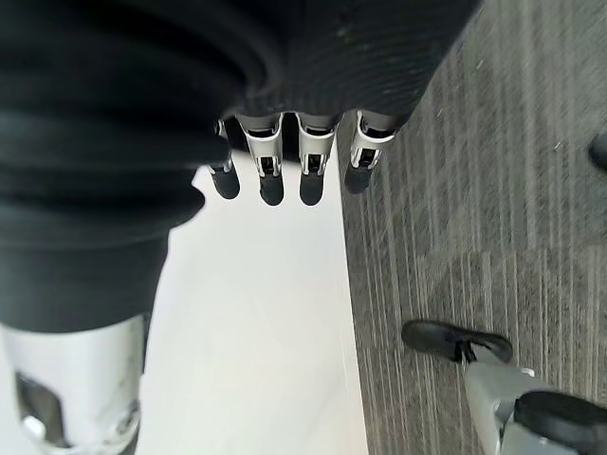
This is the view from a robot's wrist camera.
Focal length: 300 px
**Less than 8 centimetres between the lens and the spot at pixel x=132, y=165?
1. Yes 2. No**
1. Yes

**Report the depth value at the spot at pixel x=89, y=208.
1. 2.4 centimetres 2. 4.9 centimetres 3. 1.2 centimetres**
2. 4.9 centimetres

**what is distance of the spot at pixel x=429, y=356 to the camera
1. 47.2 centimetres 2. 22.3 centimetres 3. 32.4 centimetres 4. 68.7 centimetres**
4. 68.7 centimetres

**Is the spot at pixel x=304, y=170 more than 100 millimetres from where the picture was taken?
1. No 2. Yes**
2. Yes

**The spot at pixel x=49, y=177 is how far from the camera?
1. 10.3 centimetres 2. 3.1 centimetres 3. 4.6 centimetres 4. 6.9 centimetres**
3. 4.6 centimetres

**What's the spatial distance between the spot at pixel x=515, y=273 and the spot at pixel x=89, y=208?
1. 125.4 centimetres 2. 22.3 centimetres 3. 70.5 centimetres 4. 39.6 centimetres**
3. 70.5 centimetres

